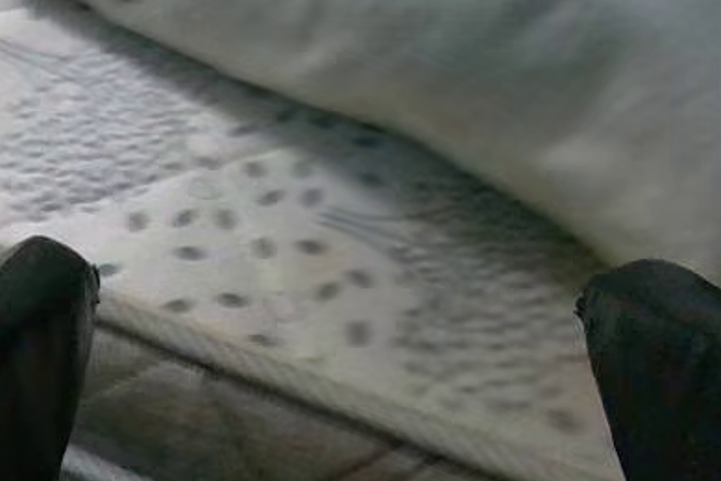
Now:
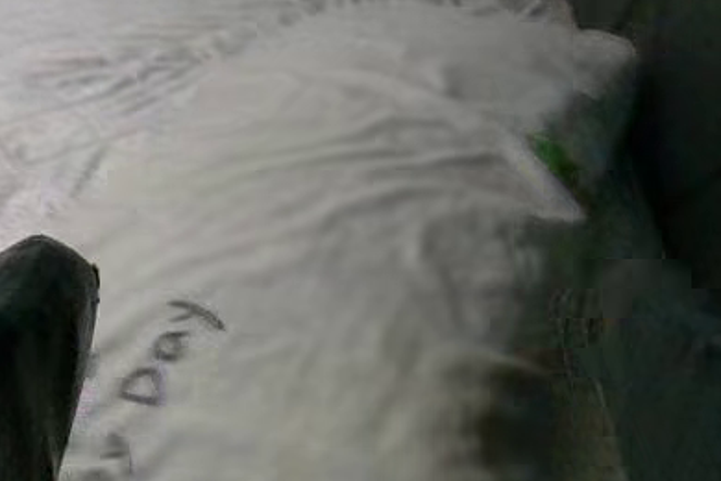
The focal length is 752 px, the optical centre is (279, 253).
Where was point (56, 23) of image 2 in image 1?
out of view
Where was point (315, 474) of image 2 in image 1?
out of view
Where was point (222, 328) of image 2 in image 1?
out of view
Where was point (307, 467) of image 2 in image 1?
out of view
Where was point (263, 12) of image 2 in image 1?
out of view
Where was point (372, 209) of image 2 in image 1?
out of view
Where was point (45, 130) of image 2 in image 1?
out of view
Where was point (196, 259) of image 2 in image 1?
out of view
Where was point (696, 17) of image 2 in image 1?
out of view
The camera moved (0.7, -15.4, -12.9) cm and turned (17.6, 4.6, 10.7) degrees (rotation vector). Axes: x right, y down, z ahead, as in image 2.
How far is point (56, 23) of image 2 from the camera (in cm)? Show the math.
Match in image 1: out of view, so can't triangulate
Depth: about 101.2 cm
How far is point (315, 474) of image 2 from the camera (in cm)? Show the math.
Match in image 1: out of view, so can't triangulate
Depth: about 32.3 cm
